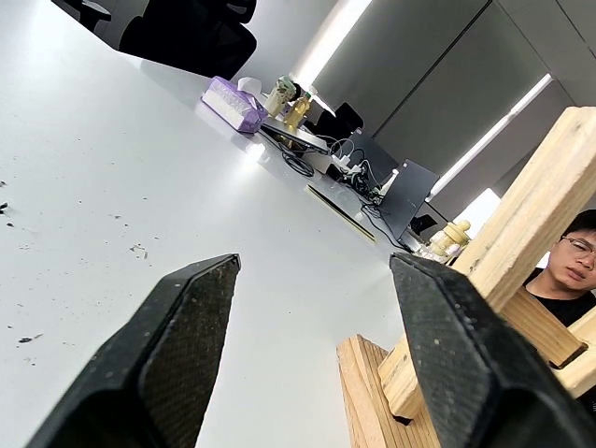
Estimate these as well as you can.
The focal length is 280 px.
**Of pixel (258, 299) and pixel (30, 222), is the latter farther from the camera? Yes or no?**
no

**Of pixel (59, 230) and pixel (141, 110), is the latter farther from the camera? Yes or no?**
yes

**Of pixel (219, 341) and pixel (223, 32), is the latter farther from the camera? Yes or no?**
yes

**How far off is pixel (40, 400) from whoever took this picture?**
about 97 mm

**how far pixel (258, 299) from pixel (223, 32)**
about 1708 mm

**Pixel (40, 400) is how far from pixel (141, 110)?**
about 340 mm

**Roughly how far is pixel (59, 230) from pixel (30, 222) in the actual scene?**
about 12 mm

